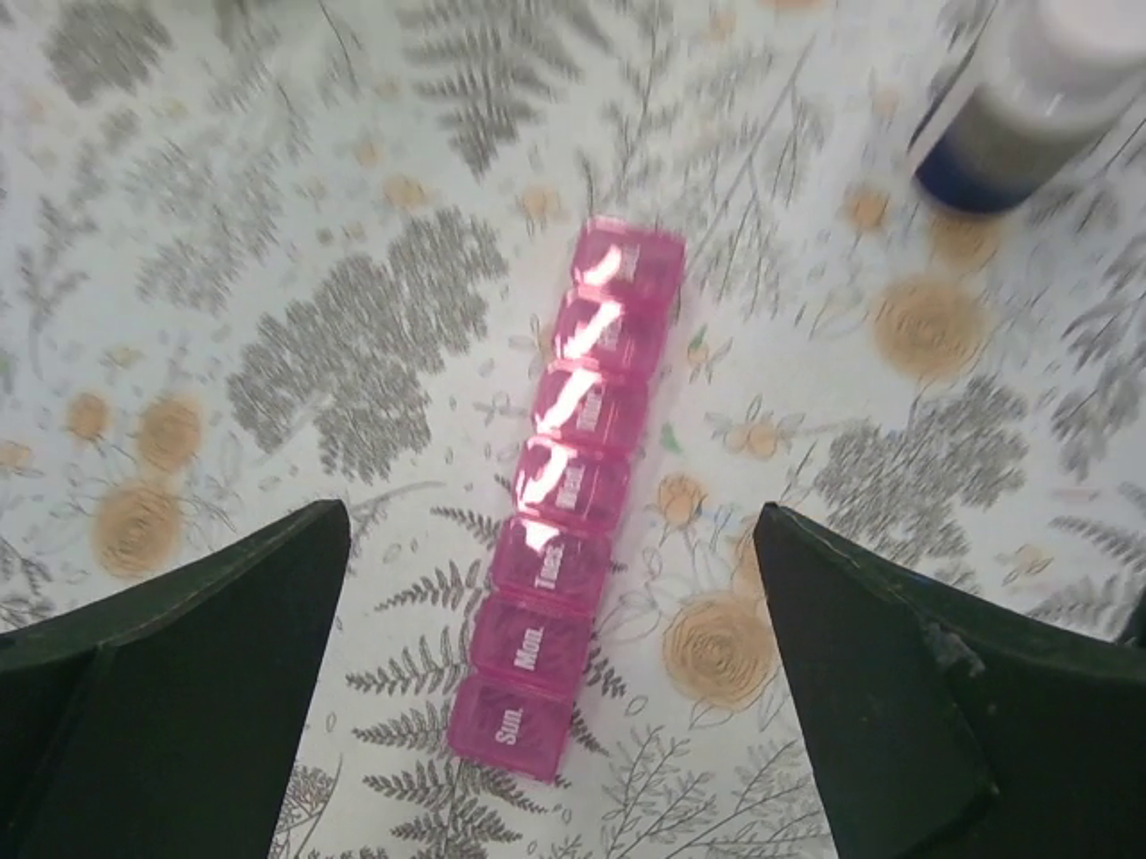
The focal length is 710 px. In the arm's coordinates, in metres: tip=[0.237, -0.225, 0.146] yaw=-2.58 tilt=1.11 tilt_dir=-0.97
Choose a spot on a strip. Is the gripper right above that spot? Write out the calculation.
Strip: pixel (575, 493)
Spot straight below the gripper: (576, 552)
Error right in the image ≈ 0.000 m
Error up in the image ≈ 0.021 m
Image right, in the arm's axes = (cos(yaw), sin(yaw)) = (cos(-2.58), sin(-2.58)) = (-0.846, -0.533)
Image up, in the arm's axes = (-sin(yaw), cos(yaw)) = (0.533, -0.846)
Move = error right × image right + error up × image up = 0.000 × (-0.846, -0.533) + 0.021 × (0.533, -0.846) = (0.011, -0.018) m
Target = tip + move = (0.237, -0.225) + (0.011, -0.018) = (0.248, -0.243) m
Distance to move = √(0.011² + (-0.018)²) = 0.021 m
Lined up (within 0.02 m)? 0.021 ≥ 0.02, so no
